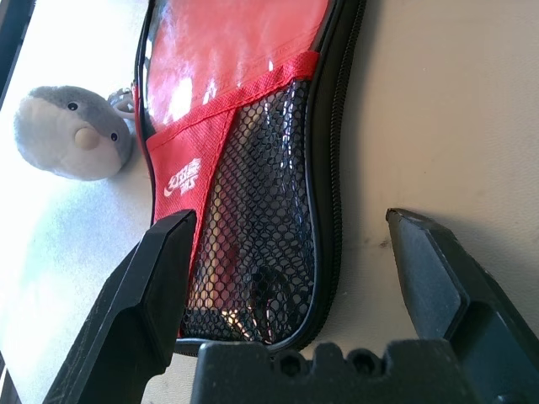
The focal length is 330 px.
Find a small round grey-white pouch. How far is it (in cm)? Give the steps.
Pixel: (72, 134)
Endpoints: (59, 175), (87, 90)
Size in the image = √((87 − 59)² + (175 − 90)²) = 89 px
True size ≈ 6.6 cm
Depth = focal length × true size ÷ size in the image = 330 × 6.6 ÷ 89 = 24.5 cm
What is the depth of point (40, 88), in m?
0.228
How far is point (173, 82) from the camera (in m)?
0.218
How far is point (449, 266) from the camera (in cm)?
8.3
